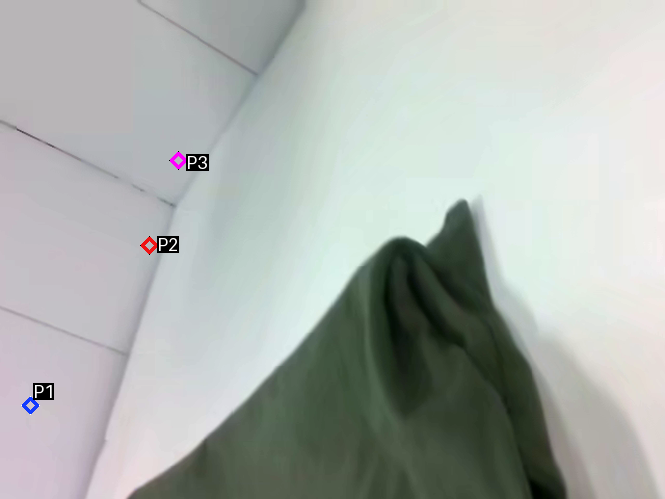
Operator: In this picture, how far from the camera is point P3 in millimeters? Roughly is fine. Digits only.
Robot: 1327
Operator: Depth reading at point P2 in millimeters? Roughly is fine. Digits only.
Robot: 1359
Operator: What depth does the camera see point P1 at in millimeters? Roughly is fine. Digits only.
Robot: 1033
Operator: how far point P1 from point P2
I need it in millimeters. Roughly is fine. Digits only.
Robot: 429
